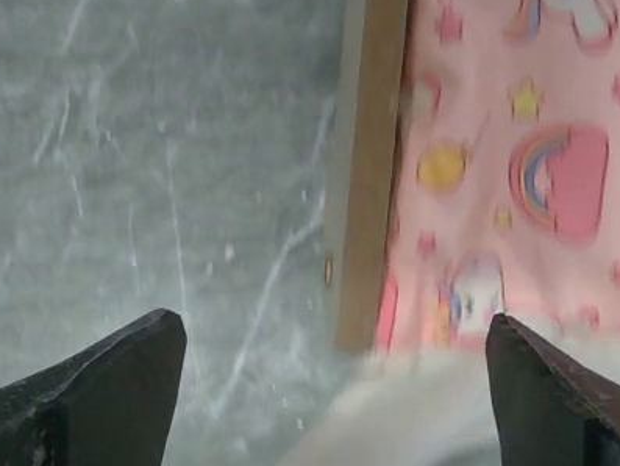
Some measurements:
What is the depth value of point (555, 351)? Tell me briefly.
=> Close to 11.1 centimetres.
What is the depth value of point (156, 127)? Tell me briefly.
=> Close to 34.3 centimetres.
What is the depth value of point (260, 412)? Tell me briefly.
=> Close to 36.9 centimetres.
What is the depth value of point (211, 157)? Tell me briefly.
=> Close to 34.6 centimetres.
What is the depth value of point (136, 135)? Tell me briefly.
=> Close to 34.4 centimetres.
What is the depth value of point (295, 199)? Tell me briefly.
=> Close to 35.1 centimetres.
